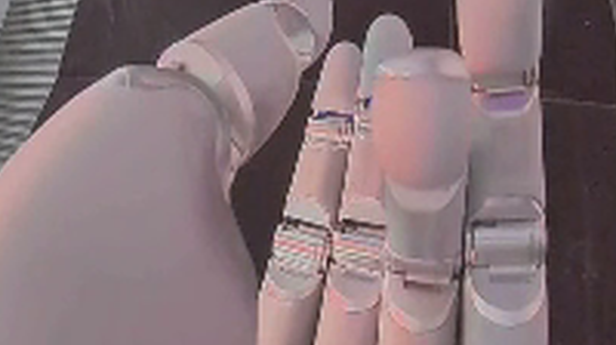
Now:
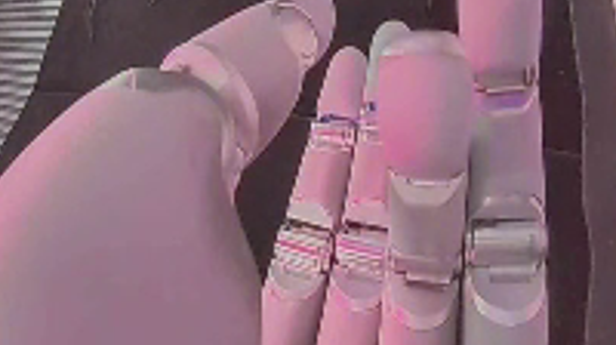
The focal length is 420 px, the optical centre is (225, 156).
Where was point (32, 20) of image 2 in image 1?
[52, 9]
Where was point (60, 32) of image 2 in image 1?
[80, 19]
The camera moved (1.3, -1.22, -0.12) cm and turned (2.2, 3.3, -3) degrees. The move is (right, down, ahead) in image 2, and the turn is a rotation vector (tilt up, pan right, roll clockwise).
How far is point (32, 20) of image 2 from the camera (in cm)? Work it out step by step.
Same point in image 1: (52, 9)
Lens distortion: too large to triangulate
Estimated depth ≈ 130.1 cm
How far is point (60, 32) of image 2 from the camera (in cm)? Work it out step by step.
Same point in image 1: (80, 19)
Lens distortion: too large to triangulate
Estimated depth ≈ 120.4 cm
